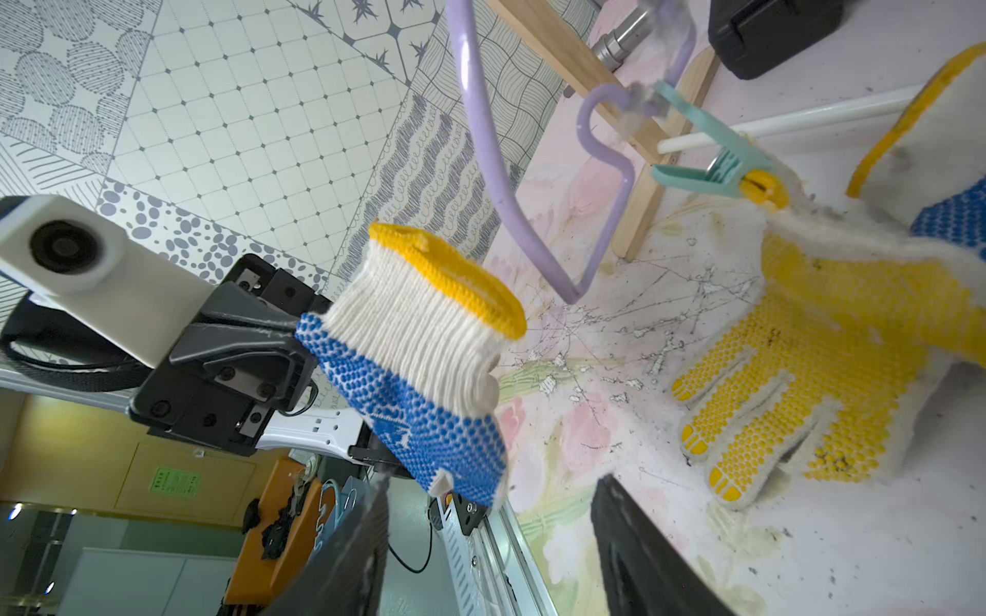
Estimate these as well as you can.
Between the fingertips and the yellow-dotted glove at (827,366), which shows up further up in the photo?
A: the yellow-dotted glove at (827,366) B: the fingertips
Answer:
A
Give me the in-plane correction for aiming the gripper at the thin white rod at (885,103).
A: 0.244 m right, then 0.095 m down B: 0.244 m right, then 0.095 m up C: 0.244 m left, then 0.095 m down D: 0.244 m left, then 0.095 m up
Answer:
B
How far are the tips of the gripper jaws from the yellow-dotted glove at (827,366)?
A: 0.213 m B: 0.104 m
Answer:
A
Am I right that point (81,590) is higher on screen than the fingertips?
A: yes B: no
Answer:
B
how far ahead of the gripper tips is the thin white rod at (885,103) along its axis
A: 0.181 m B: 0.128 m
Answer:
A
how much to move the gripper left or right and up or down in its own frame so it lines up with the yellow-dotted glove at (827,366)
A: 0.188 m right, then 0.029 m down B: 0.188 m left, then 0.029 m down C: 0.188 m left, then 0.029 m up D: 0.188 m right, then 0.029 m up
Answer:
A
